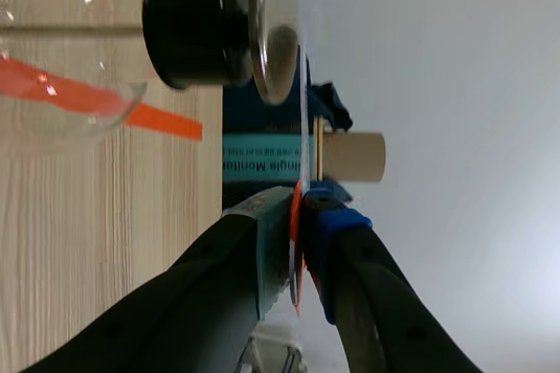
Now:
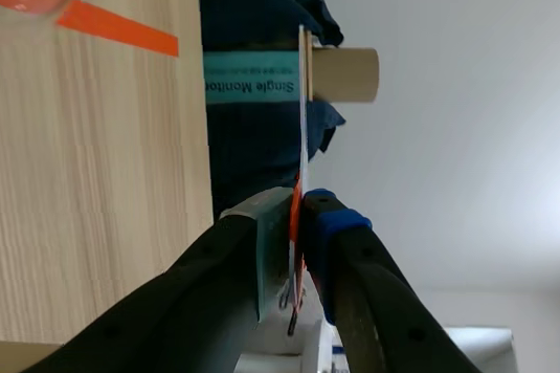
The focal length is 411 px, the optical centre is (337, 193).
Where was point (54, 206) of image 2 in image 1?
[81, 280]
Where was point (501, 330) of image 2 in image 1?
out of view
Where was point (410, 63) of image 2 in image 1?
[415, 143]
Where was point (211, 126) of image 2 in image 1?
[226, 202]
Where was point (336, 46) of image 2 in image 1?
[346, 130]
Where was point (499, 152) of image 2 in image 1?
[504, 229]
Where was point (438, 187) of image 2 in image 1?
[444, 262]
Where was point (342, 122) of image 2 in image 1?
[349, 199]
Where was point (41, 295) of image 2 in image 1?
hidden
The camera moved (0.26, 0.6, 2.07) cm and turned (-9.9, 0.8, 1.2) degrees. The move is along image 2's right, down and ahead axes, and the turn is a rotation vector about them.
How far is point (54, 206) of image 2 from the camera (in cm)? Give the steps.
Same point in image 1: (81, 280)
Lens distortion: small
Without the rotation = (81, 280) rotated by (9.9, -0.8, -1.2) degrees = (80, 213)
Parallax in x = 80 - 54 = 26 px
Pixels from centre = 80 - 337 = -257 px
Depth = (focal length * move right - pixels from centre * move ahead) / parallax = (411 * 0.26 - (-257) * 2.07) / 26 = (106.86 - (-531.99)) / 26 = 638.85 / 26 = 24.6 cm
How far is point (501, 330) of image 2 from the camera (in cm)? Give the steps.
Same point in image 1: out of view, so can't triangulate
Depth ≈ 244.4 cm
